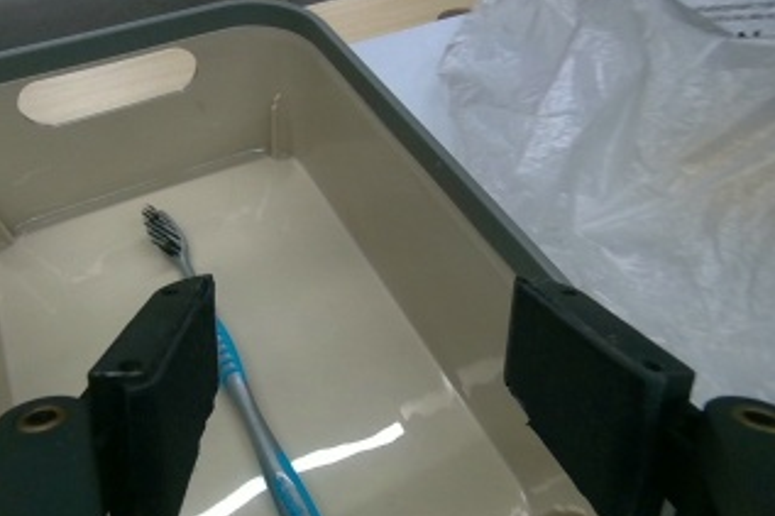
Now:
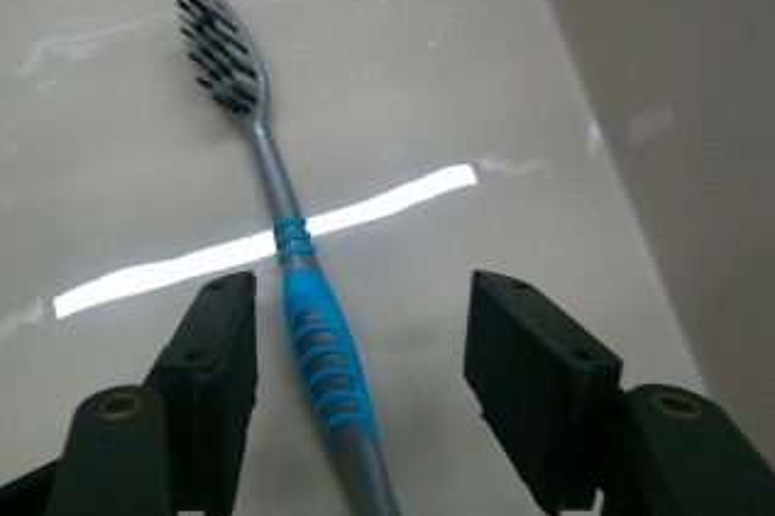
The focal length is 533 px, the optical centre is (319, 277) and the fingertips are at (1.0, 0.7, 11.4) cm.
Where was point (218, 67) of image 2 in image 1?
[161, 235]
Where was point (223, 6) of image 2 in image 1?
[164, 213]
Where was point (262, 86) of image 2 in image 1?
[183, 242]
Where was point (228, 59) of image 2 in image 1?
[165, 231]
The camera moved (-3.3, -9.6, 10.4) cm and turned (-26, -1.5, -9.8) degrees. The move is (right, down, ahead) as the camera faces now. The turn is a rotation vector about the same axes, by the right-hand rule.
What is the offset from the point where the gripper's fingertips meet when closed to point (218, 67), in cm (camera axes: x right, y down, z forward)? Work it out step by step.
In image 1: (161, 235)
Lens distortion: small
With the camera's turn undone = (161, 235) rotated by (26, 1.5, 9.8) degrees = (185, -66)
Disparity in y = -66 - 67 = -133 px
Pixels from centre = -66 - 277 = -343 px
Depth = (focal length * move down - pixels from centre * move ahead) / disparity = (533 * (-9.6) - (-343) * 10.4) / (-133) = (-5116.8 - (-3567.2)) / (-133) = -1549.6 / (-133) = 11.7 cm
Right of the camera = (x - centre x) * depth / focal length = (218 - 319) * 11.7 / 533 = -2.2 cm
Down from the camera = (y - centre y) * depth / focal length = (67 - 277) * 11.7 / 533 = -4.6 cm
Offset = (right, down, depth) - fingertips = (-2.2, -4.6, 11.7) - (1.0, 0.7, 11.4) = (-3.2, -5.3, 0.3) cm
If I closed now, would that point be between the fingertips? no
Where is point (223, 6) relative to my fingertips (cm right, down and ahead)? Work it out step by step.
In image 1: (164, 213)
Lens distortion: small
With the camera's turn undone = (164, 213) rotated by (26, 1.5, 9.8) degrees = (190, -96)
Disparity in y = -96 - 6 = -102 px
Pixels from centre = -96 - 277 = -373 px
Depth = (focal length * move down - pixels from centre * move ahead) / disparity = (533 * (-9.6) - (-373) * 10.4) / (-102) = (-5116.8 - (-3879.2)) / (-102) = -1237.6 / (-102) = 12.1 cm
Right of the camera = (x - centre x) * depth / focal length = (223 - 319) * 12.1 / 533 = -2.2 cm
Down from the camera = (y - centre y) * depth / focal length = (6 - 277) * 12.1 / 533 = -6.2 cm
Offset = (right, down, depth) - fingertips = (-2.2, -6.2, 12.1) - (1.0, 0.7, 11.4) = (-3.2, -6.9, 0.7) cm
If I closed now, would that point be between the fingertips? no
